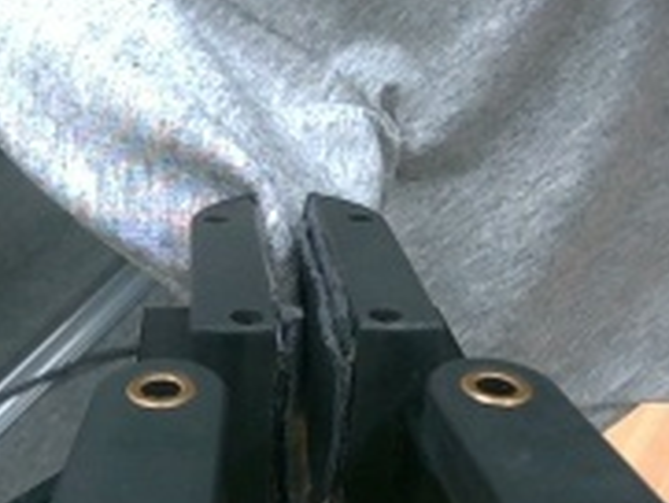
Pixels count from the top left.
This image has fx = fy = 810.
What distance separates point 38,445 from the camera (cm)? approximately 119.8 cm
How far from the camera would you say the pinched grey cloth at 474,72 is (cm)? approximately 16.3 cm
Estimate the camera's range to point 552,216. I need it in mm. approximately 177 mm
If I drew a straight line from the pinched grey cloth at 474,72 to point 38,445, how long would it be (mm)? approximately 1193 mm
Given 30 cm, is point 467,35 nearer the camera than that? yes
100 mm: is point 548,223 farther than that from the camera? yes
